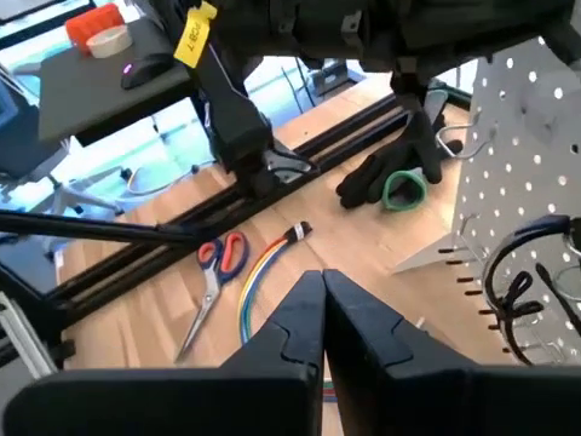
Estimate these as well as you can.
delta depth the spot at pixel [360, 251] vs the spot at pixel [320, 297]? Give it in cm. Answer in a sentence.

Subtracting the depth of the spot at pixel [320, 297] from that of the spot at pixel [360, 251] gives 42.4 cm.

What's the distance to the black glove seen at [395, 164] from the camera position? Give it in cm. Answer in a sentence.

Relative to the camera, the black glove seen at [395, 164] sits at a depth of 54.6 cm.

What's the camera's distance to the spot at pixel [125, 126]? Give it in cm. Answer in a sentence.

As far as I can tell, the spot at pixel [125, 126] is 80.4 cm from the camera.

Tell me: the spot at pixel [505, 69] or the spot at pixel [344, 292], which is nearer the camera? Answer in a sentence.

The spot at pixel [505, 69] and the spot at pixel [344, 292] differ in depth, and the closer of them is the spot at pixel [344, 292].

